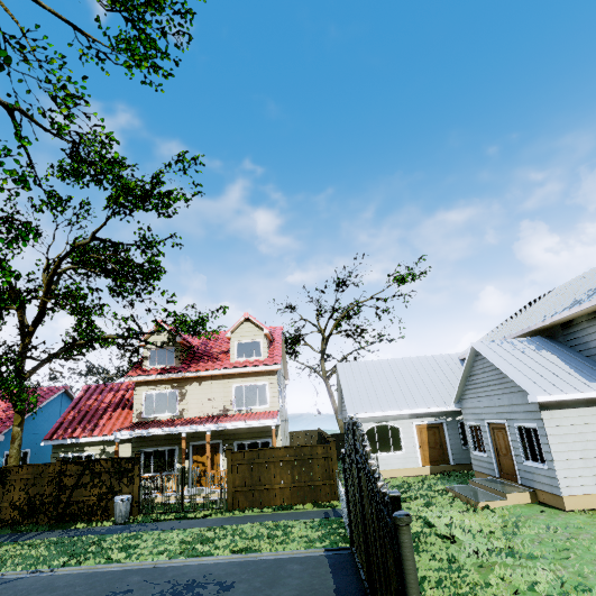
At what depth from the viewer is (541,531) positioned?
354 inches

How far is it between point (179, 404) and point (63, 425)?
7.17 metres

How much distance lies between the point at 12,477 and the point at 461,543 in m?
17.4

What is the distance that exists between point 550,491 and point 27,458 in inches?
1066

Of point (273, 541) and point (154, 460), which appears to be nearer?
point (273, 541)

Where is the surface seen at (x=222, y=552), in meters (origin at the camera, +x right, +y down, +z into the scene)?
(-2.14, 7.26, 9.71)

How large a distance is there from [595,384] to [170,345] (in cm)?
1911

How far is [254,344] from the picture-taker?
66.8ft

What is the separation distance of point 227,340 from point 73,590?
50.2 feet

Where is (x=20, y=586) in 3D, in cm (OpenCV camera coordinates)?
(-707, 737, 860)

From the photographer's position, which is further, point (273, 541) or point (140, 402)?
point (140, 402)

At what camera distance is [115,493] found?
1437cm

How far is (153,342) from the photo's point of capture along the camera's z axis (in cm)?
2037

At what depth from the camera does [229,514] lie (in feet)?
45.1

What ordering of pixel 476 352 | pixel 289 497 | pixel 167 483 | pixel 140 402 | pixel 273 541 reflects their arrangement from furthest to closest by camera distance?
pixel 140 402
pixel 167 483
pixel 476 352
pixel 289 497
pixel 273 541

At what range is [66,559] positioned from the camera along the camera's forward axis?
33.5ft

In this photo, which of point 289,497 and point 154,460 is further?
point 154,460

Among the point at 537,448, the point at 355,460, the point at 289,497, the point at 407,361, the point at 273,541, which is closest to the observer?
the point at 355,460

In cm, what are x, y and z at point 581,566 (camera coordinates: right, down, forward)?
(571, 542, 699)

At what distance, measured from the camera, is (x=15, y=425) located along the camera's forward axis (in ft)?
54.6

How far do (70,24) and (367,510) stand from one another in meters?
18.2

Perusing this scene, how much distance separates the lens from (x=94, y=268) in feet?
66.7

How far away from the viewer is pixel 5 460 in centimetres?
1982
